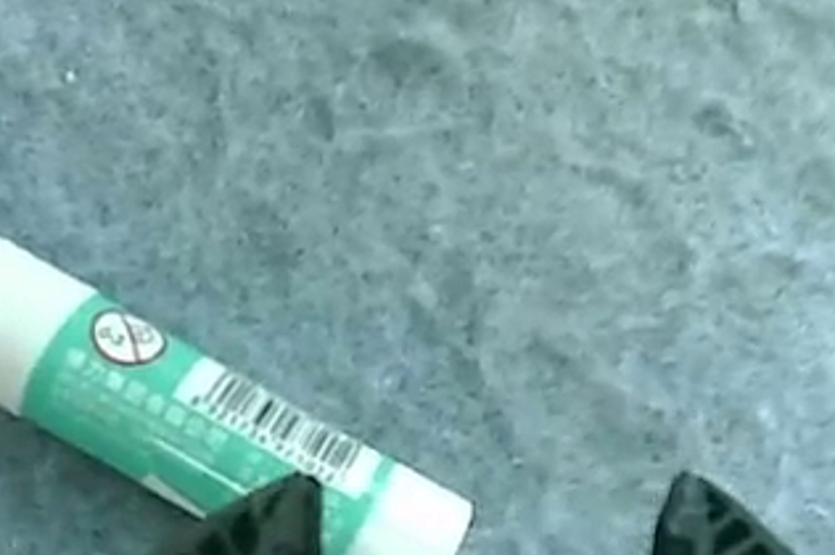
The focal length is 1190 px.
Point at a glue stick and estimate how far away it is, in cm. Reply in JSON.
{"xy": [25, 334], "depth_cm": 15.4}
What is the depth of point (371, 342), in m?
0.18
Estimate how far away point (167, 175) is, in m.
0.18
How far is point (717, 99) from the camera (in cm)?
20.3
